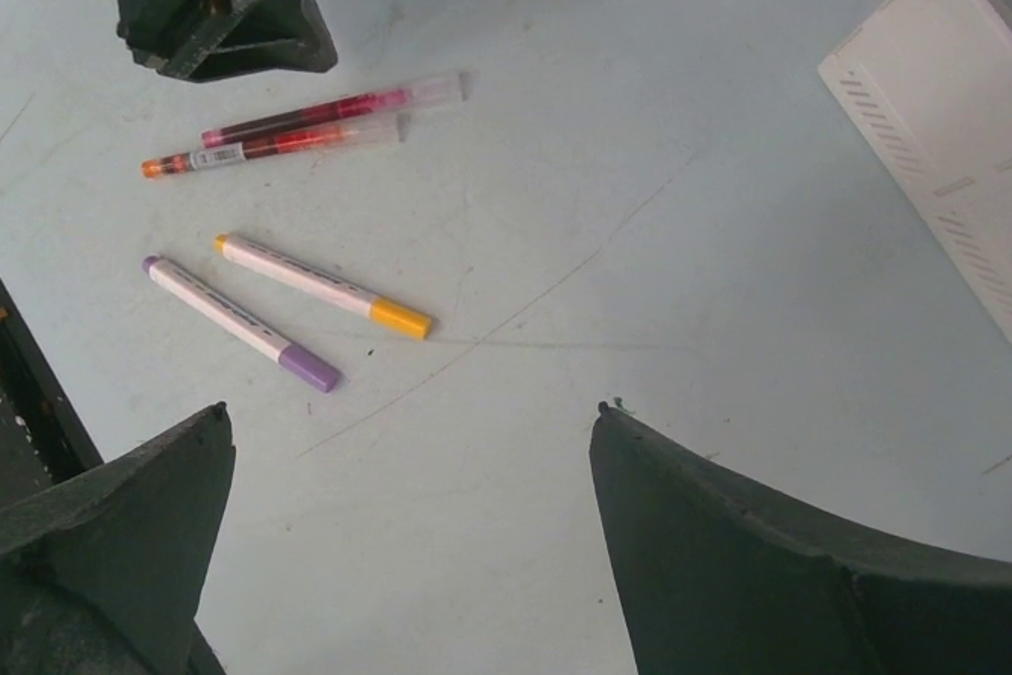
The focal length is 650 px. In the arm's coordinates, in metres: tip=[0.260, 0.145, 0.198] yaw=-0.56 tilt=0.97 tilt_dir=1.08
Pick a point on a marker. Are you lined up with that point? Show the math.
Marker: at (164, 273)
Where the gripper would land if lowered vertically: (453, 404)
Error right in the picture ≈ -0.153 m
Error up in the picture ≈ 0.071 m
Picture right, in the arm's axes = (cos(yaw), sin(yaw)) = (cos(-0.56), sin(-0.56)) = (0.847, -0.531)
Picture up, in the arm's axes = (-sin(yaw), cos(yaw)) = (0.531, 0.847)
Move = error right × picture right + error up × picture up = -0.153 × (0.847, -0.531) + 0.071 × (0.531, 0.847) = (-0.092, 0.141) m
New position = tip + move = (0.260, 0.145) + (-0.092, 0.141) = (0.168, 0.286) m
Distance to move = √((-0.092)² + 0.141²) = 0.168 m
Lined up (within 0.02 m)? 0.168 ≥ 0.02, so no
